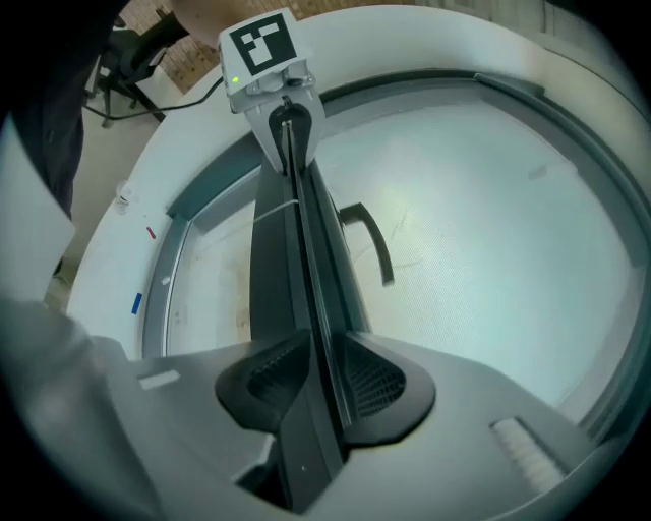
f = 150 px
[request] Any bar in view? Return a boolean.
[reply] True
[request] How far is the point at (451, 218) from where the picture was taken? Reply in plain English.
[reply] Somewhere near 0.188 meters.
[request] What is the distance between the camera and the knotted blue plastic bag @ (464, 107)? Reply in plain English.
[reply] No knotted blue plastic bag in view, so I can't say.
